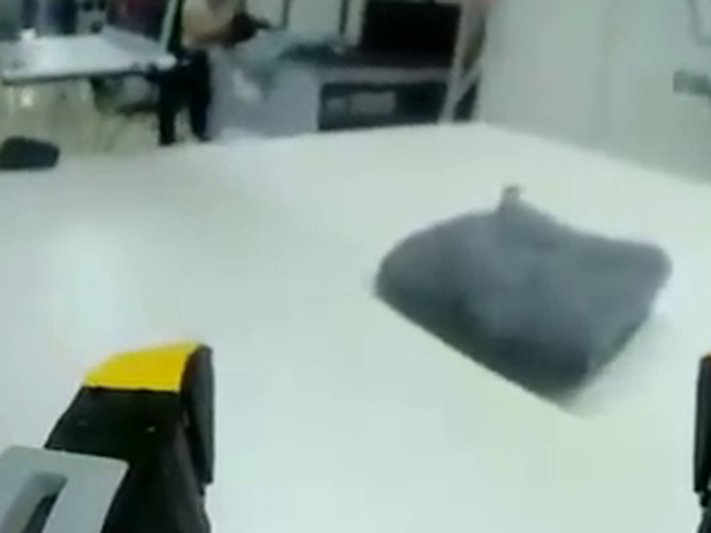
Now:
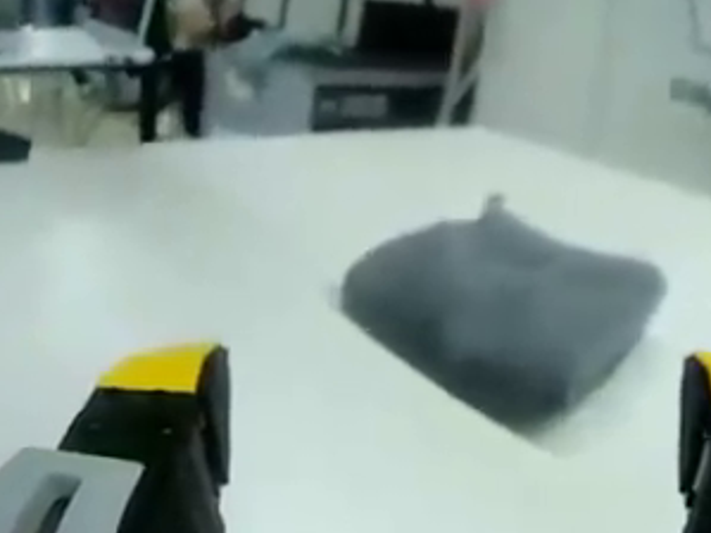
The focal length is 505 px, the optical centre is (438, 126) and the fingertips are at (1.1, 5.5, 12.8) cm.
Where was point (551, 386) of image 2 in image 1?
[571, 357]
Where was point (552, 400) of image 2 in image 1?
[574, 369]
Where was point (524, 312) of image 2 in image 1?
[544, 292]
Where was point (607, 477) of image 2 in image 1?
[621, 444]
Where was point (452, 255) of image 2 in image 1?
[479, 243]
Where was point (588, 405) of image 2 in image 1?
[605, 375]
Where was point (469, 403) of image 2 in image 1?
[501, 374]
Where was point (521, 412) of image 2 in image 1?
[548, 380]
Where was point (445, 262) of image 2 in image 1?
[472, 250]
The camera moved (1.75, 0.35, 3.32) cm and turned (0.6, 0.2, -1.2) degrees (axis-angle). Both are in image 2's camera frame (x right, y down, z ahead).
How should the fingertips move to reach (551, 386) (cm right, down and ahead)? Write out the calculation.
Match in image 1: (571, 357)
Lens distortion: too large to triangulate
Estimated depth ≈ 24.9 cm
Right of the camera ≈ 6.2 cm
Down from the camera ≈ 14.4 cm
From the fingertips = (right, down, depth) − fingertips = (6.2, 14.4, 24.9) − (1.1, 5.5, 12.8) = (5.1, 8.9, 12.1) cm
Between the fingers? no
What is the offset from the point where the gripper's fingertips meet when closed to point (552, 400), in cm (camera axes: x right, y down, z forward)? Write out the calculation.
Match in image 1: (574, 369)
Lens distortion: too large to triangulate
Estimated depth ≈ 24.5 cm
Right of the camera ≈ 6.3 cm
Down from the camera ≈ 15.2 cm
From the fingertips = (right, down, depth) − fingertips = (6.3, 15.2, 24.5) − (1.1, 5.5, 12.8) = (5.2, 9.7, 11.7) cm
Between the fingers? no
